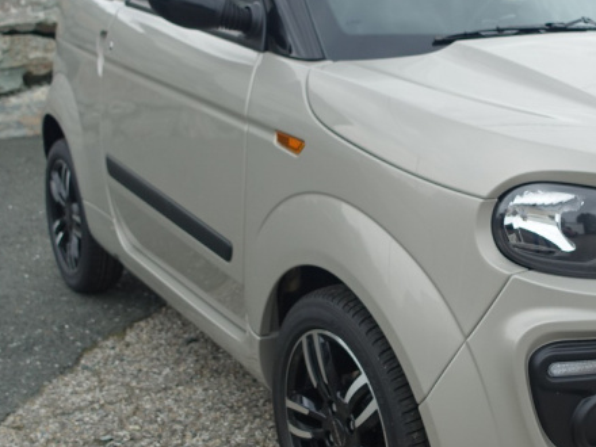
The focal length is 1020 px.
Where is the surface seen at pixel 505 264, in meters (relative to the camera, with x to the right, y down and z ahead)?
(0.41, 0.08, 1.97)

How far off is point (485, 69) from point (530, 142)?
1.59ft

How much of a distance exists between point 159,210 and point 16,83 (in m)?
5.65

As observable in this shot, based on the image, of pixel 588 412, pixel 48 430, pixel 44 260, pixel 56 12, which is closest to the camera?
pixel 588 412

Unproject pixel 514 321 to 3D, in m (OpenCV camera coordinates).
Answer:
(0.42, 0.19, 1.96)

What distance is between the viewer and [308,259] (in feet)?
8.12

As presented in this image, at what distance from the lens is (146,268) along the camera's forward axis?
3.64m

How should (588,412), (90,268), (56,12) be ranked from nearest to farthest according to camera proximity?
(588,412) → (90,268) → (56,12)

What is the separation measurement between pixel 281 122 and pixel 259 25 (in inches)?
12.7

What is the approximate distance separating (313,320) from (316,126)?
47cm

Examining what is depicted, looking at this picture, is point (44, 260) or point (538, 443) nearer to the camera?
point (538, 443)

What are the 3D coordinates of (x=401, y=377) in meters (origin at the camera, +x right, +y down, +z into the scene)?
(0.23, 0.34, 2.22)

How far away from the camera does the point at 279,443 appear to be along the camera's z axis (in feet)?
9.42

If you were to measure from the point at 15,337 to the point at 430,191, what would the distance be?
8.68 feet

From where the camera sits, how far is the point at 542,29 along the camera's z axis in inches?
113

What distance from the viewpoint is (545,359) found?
1.96m

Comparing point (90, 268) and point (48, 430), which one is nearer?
point (48, 430)

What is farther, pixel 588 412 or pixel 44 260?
pixel 44 260

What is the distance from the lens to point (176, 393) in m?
3.67

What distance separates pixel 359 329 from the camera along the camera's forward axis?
2.29 m

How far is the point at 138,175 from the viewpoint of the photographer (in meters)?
3.54

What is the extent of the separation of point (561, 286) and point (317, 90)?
84 cm

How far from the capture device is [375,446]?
2440 millimetres
